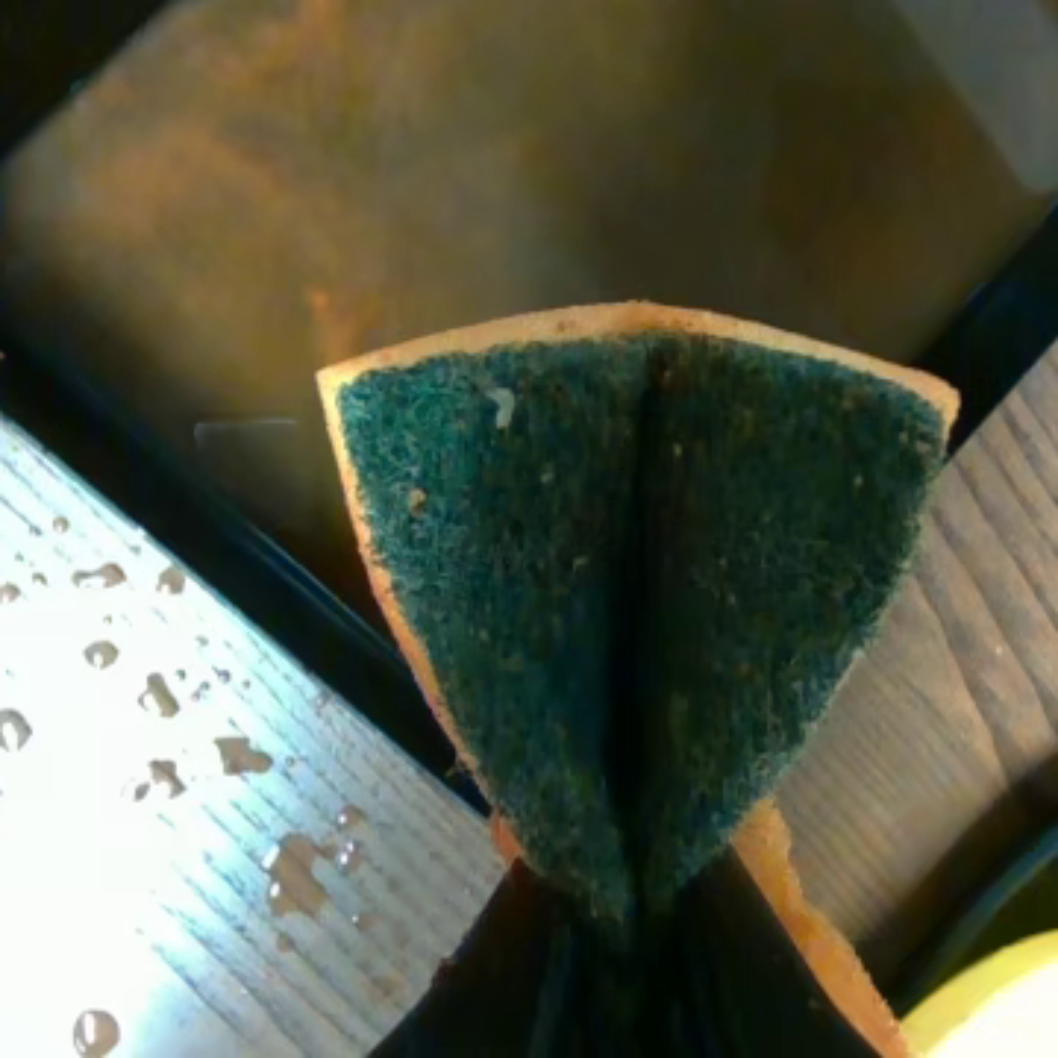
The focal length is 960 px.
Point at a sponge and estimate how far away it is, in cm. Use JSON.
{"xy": [639, 471], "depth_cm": 8.1}
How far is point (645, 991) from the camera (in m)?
0.073
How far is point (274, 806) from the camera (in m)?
0.220
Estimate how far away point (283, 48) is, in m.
0.199
